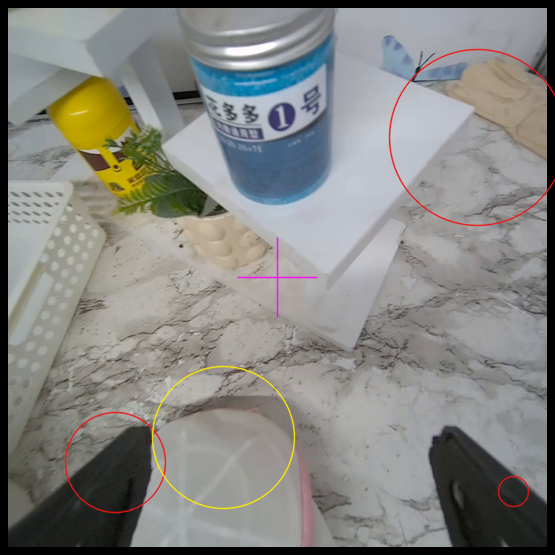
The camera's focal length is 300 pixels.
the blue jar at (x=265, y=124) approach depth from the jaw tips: 0.079 meters.
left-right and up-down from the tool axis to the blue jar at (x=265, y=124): Left: 0.009 meters / up: 0.084 meters.
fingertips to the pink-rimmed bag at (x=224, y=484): 0.146 meters.
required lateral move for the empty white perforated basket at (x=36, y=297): Left.
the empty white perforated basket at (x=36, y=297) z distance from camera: 0.291 meters.
